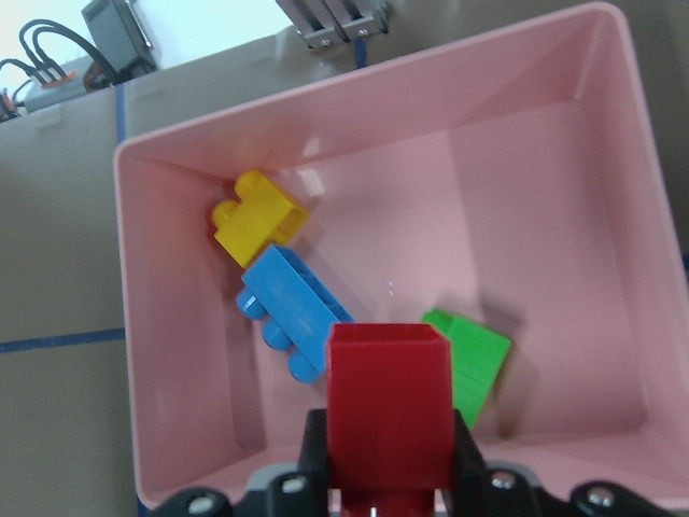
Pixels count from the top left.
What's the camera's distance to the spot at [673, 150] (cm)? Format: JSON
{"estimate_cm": 32.5}
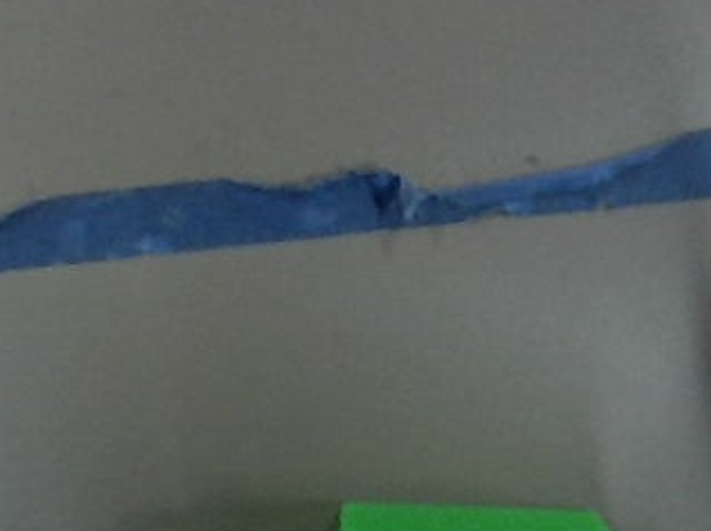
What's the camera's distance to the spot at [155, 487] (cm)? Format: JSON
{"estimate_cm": 15.6}
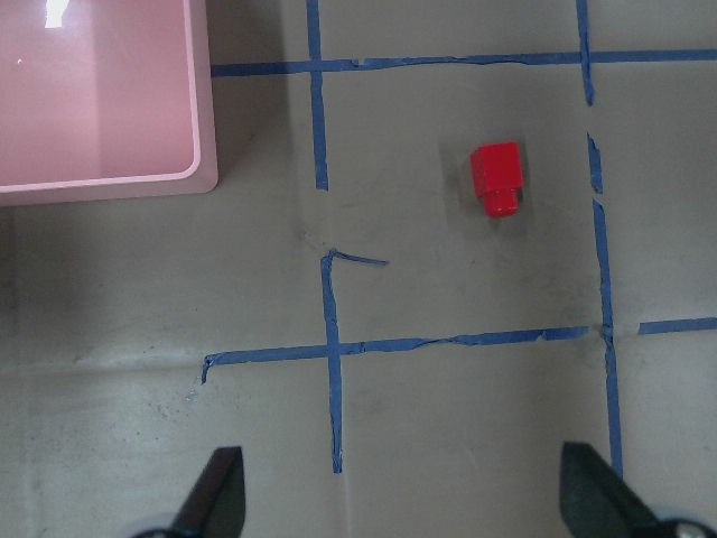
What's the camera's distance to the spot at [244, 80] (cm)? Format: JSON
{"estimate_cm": 43.8}
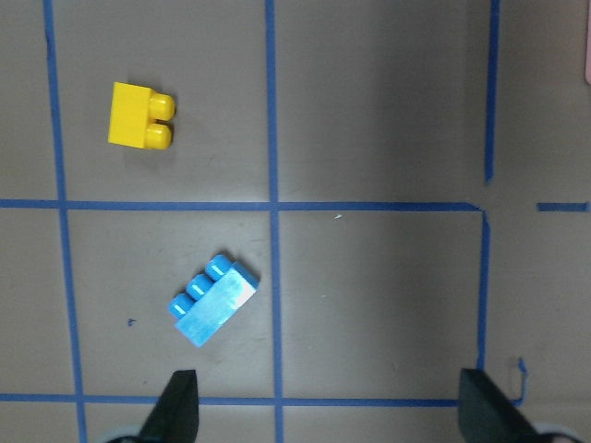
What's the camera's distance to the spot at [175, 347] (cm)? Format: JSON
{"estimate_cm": 51.1}
